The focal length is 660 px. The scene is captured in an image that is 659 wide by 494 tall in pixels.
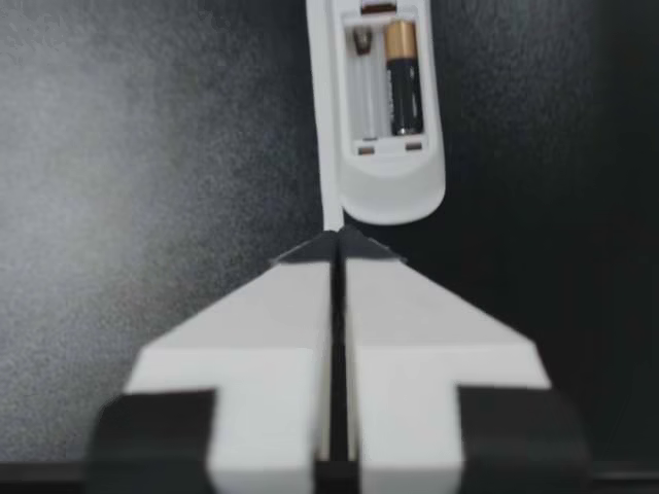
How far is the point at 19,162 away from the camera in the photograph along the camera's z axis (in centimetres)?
30.4

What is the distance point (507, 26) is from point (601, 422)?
18.1 centimetres

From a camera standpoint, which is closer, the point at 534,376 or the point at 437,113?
the point at 534,376

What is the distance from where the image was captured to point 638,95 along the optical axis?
0.291 m

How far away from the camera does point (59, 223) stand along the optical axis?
301mm

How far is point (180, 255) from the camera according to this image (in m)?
0.297

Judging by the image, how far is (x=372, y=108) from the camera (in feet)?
0.923

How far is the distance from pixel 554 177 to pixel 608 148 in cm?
2.7

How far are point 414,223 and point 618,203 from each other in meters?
0.090

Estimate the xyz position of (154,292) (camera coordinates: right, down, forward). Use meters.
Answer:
(-0.078, 0.016, 0.297)

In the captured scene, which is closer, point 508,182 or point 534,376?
point 534,376

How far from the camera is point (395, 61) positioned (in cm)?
27.5

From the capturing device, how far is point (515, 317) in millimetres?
289

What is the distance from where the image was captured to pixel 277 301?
0.276 ft

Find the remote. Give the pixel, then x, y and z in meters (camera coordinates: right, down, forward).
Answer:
[384, 153], at (0.024, -0.043, 0.271)

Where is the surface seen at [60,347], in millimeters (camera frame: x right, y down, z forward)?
(-121, 41, 298)

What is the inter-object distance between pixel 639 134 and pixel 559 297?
81 mm
